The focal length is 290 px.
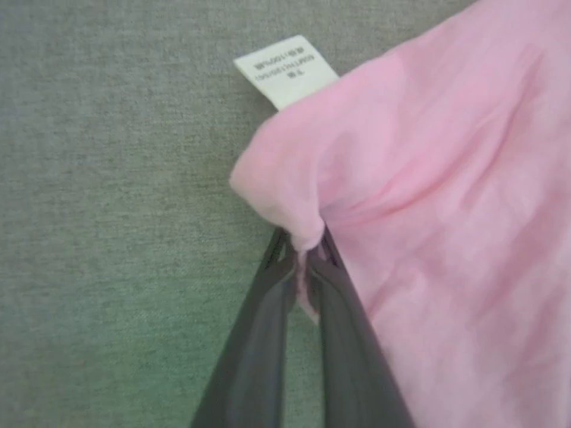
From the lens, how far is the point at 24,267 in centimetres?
9.4

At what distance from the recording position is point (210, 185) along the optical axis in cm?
10.1

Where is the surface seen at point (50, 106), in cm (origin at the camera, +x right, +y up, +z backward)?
(-7.9, 3.6, -9.6)

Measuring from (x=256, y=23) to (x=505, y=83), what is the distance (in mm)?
104

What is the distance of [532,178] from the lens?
4.60 inches

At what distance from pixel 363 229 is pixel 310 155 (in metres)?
0.03

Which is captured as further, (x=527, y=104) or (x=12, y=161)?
(x=527, y=104)

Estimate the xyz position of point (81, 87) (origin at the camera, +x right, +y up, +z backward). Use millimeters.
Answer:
(-69, 43, -97)

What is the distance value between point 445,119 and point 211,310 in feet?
0.37

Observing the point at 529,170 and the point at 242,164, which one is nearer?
the point at 242,164

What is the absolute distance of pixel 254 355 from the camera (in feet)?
0.20

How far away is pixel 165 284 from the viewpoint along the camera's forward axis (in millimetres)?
99

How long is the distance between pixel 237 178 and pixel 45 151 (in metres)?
0.06

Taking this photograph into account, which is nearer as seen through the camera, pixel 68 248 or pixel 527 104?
pixel 68 248

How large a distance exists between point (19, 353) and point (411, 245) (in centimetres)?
14.0

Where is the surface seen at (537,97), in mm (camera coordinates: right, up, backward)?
(107, 50, -118)

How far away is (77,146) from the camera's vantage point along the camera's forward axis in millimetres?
96

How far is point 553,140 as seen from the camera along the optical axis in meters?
0.12

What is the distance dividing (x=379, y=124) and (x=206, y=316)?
0.301 ft

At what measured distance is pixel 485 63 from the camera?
0.11 metres

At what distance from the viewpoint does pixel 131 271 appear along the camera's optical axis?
0.10m
